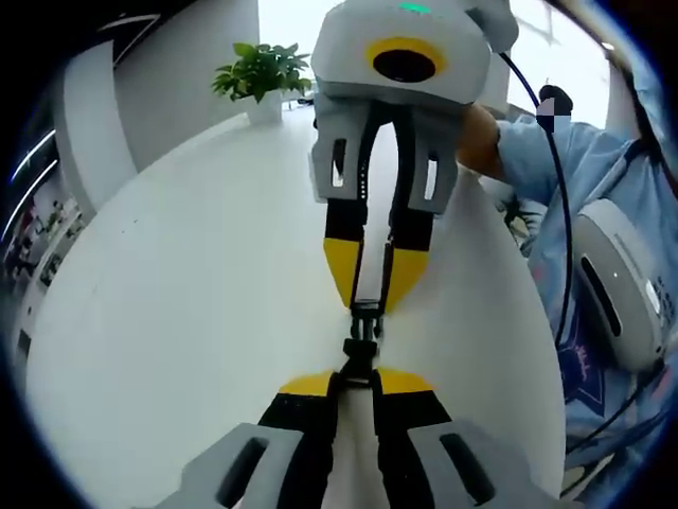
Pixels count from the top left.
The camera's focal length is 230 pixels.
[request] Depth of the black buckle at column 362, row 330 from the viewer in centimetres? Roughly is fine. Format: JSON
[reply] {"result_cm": 14}
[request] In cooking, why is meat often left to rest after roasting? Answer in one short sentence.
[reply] Resting helps the meat keep its juices when it is cut.
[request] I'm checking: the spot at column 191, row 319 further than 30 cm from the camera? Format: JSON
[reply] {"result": false}
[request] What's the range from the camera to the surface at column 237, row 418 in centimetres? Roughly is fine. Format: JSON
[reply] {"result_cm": 10}
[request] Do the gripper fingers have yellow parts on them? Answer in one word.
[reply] Yes
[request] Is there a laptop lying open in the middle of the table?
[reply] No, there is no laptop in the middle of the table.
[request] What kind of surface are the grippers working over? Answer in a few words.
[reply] A smooth white tabletop
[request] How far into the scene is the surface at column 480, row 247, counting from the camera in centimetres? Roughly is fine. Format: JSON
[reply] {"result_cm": 19}
